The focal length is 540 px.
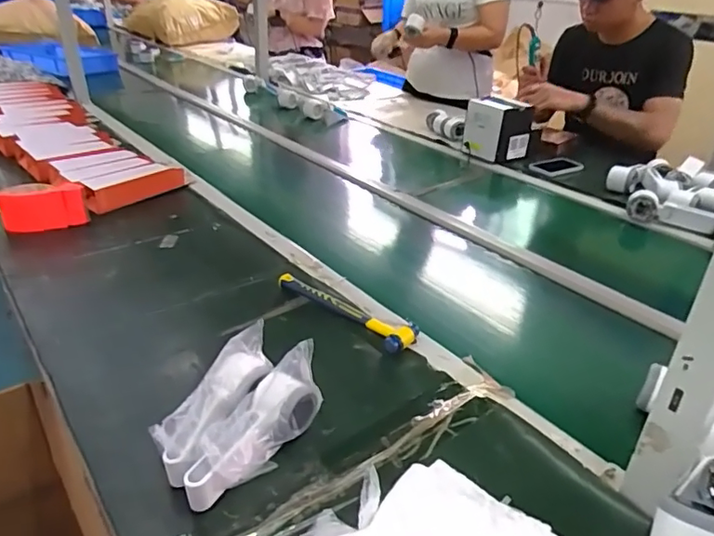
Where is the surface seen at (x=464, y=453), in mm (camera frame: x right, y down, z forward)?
(114, 197, 577)

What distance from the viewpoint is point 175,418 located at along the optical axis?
1.792 feet

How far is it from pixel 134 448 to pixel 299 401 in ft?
0.637

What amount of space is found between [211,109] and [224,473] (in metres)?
1.552

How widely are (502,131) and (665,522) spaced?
110.3 centimetres

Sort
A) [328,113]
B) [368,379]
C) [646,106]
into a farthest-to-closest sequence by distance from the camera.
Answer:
[328,113]
[646,106]
[368,379]

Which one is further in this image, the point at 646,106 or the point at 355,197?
the point at 355,197

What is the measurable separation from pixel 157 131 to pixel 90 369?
1.528 meters

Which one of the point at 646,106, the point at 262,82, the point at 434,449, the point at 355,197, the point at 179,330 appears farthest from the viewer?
the point at 355,197

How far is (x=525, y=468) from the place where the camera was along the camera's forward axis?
0.557 meters

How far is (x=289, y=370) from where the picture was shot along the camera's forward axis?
0.584m

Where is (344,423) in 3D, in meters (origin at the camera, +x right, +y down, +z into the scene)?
(-0.014, 0.178, 0.622)

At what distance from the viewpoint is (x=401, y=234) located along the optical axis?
2251 mm

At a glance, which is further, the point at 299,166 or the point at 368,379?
the point at 299,166

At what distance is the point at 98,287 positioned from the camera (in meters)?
0.833

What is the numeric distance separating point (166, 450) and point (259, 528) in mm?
115

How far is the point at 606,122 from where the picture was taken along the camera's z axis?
150.6cm

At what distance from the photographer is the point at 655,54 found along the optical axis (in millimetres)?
1563

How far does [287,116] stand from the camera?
6.167 ft

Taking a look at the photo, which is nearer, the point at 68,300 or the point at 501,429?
the point at 501,429

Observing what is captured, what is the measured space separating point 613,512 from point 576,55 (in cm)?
159.0

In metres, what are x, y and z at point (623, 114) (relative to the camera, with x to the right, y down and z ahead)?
(0.727, -0.417, 1.485)

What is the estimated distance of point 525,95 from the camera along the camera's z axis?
1.553 metres
